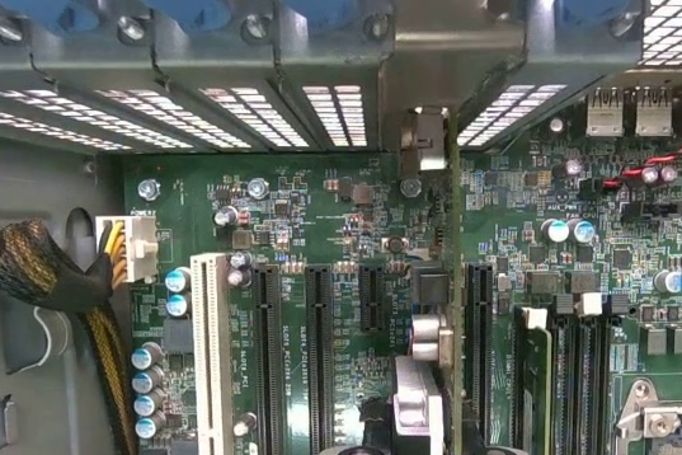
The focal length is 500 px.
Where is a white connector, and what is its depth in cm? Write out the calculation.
Location: (139, 226)
Endpoints: (127, 216), (127, 281)
Size in pixels = 281 − 216 = 65 px
True size ≈ 2.2 cm
Distance = focal length × true size ÷ size in pixels = 500 × 2.2 ÷ 65 = 16.9 cm
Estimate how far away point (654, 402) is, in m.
0.201
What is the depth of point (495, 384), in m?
0.200
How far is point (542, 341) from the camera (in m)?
0.171
